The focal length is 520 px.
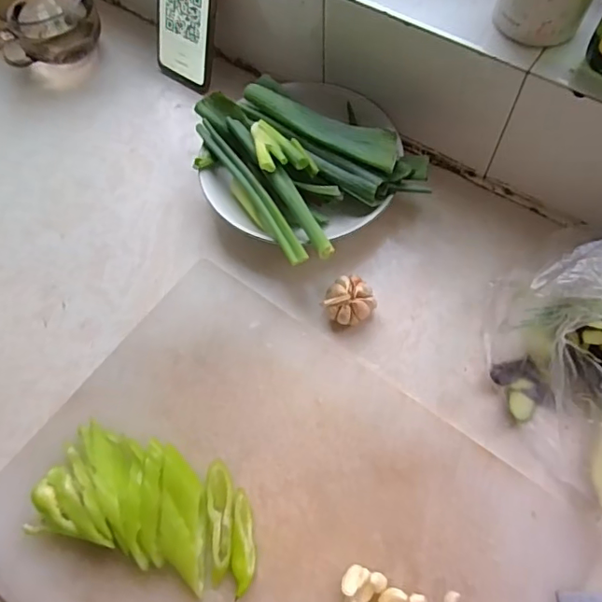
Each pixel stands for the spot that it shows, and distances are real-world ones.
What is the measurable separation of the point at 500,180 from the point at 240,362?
319mm

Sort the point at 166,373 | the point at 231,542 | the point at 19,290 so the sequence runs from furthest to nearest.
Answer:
1. the point at 19,290
2. the point at 166,373
3. the point at 231,542

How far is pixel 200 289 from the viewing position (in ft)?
1.619

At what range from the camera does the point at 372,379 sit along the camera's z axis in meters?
0.449

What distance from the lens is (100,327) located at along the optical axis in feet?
1.611

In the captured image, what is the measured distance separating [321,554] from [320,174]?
0.331 meters

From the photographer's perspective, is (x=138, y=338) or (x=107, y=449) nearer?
(x=107, y=449)

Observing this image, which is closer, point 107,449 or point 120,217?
point 107,449

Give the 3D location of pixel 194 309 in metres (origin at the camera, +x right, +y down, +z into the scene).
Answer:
(-0.098, 0.007, 0.486)

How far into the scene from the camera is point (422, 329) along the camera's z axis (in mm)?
473

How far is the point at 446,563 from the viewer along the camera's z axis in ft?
1.275

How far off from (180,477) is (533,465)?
0.897 ft

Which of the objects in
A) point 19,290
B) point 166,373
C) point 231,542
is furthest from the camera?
point 19,290

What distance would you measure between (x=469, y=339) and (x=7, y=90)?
0.600 meters

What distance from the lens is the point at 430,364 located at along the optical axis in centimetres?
45.9

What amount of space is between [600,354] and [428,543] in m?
0.199

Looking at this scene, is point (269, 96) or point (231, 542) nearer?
point (231, 542)

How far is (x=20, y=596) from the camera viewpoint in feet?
1.317

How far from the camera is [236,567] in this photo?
0.387 metres

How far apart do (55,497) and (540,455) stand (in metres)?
0.374

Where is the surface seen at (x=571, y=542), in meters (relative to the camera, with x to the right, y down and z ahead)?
(0.200, 0.178, 0.393)

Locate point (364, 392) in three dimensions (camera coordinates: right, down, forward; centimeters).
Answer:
(5.4, 7.6, 44.4)

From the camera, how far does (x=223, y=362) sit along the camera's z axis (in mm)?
461
